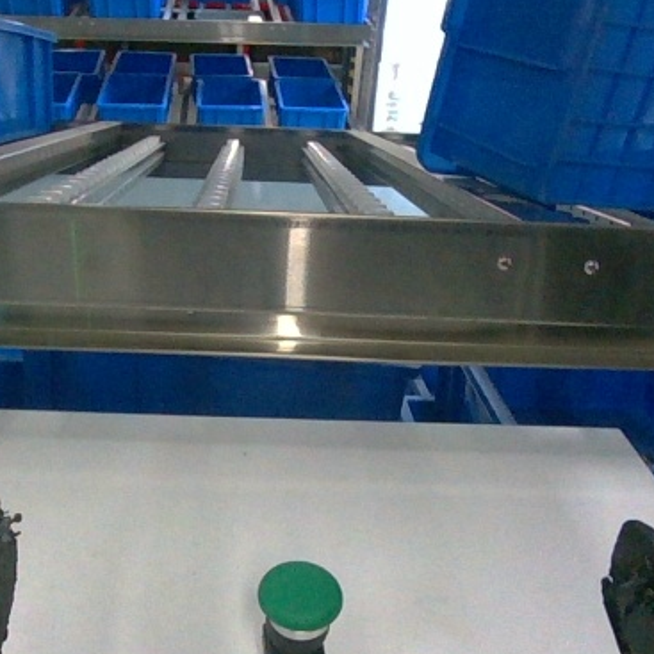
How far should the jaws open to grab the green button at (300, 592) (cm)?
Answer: Approximately 3.6 cm
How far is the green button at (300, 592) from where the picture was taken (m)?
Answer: Approximately 0.318 m
